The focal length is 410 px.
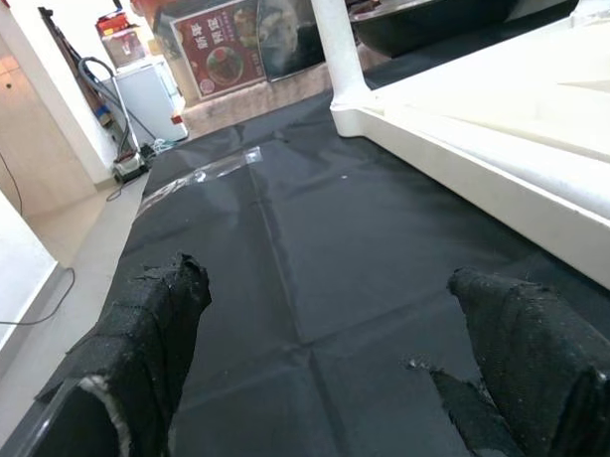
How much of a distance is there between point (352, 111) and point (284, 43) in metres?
0.600

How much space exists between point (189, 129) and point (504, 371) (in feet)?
3.289

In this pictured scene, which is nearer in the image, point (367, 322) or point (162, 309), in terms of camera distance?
point (162, 309)

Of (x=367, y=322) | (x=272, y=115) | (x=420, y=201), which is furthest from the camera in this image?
(x=272, y=115)

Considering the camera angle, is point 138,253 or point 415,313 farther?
point 138,253

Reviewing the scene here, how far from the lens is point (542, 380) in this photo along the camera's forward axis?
0.228 feet

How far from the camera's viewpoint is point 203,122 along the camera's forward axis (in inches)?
39.01

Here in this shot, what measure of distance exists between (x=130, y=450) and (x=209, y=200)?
0.371 m

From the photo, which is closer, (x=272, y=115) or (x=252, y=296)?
(x=252, y=296)

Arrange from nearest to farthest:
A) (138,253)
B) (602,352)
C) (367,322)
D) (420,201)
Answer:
1. (602,352)
2. (367,322)
3. (420,201)
4. (138,253)

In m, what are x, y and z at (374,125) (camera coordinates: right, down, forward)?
(0.071, -0.105, 0.413)

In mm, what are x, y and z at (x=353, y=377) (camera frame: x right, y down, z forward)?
(23, 70, 190)

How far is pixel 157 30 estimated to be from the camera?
942 millimetres

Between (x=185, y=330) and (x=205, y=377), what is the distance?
0.141 meters

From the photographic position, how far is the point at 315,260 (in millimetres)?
277

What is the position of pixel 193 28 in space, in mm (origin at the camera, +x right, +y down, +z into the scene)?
(-258, -463, 931)

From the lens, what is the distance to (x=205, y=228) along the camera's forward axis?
37.0 centimetres

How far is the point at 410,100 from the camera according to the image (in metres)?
0.451

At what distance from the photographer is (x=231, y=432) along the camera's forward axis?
18.4cm

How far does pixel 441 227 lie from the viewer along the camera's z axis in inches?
10.49

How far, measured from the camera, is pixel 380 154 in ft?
1.299

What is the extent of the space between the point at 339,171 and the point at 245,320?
193mm

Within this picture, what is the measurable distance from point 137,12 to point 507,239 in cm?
99.1
